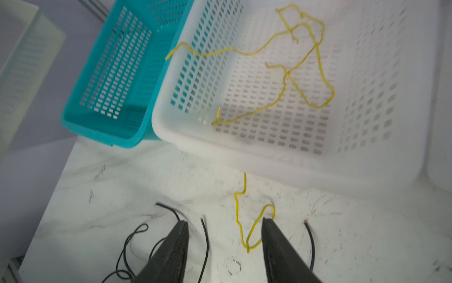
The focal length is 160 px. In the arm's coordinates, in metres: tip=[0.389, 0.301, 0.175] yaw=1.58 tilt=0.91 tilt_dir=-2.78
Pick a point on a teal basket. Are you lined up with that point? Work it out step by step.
Teal basket: at (98, 132)
Going straight down, the gripper lands at: (264, 212)
Gap right in the image ≈ -0.237 m
Gap up in the image ≈ 0.113 m
Image right, in the arm's axes = (cos(yaw), sin(yaw)) = (cos(1.58), sin(1.58)) = (-0.009, 1.000)
Image up, in the arm's axes = (-sin(yaw), cos(yaw)) = (-1.000, -0.009)
Move = gap right × image right + gap up × image up = -0.237 × (-0.009, 1.000) + 0.113 × (-1.000, -0.009) = (-0.111, -0.238) m
Target = tip + move = (0.389, 0.301) + (-0.111, -0.238) = (0.278, 0.063) m
Length of the move = √((-0.111)² + (-0.238)²) = 0.263 m
Lined up (within 0.02 m)? 0.263 ≥ 0.02, so no
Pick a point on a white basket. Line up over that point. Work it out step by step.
White basket: at (244, 156)
Going straight down, the gripper lands at: (264, 212)
Gap right in the image ≈ 0.003 m
Gap up in the image ≈ 0.052 m
Image right, in the arm's axes = (cos(yaw), sin(yaw)) = (cos(1.58), sin(1.58)) = (-0.009, 1.000)
Image up, in the arm's axes = (-sin(yaw), cos(yaw)) = (-1.000, -0.009)
Move = gap right × image right + gap up × image up = 0.003 × (-0.009, 1.000) + 0.052 × (-1.000, -0.009) = (-0.052, 0.003) m
Target = tip + move = (0.389, 0.301) + (-0.052, 0.003) = (0.337, 0.304) m
Length of the move = √((-0.052)² + 0.003²) = 0.052 m
Lined up before the move (within 0.02 m)? 0.052 ≥ 0.02, so no
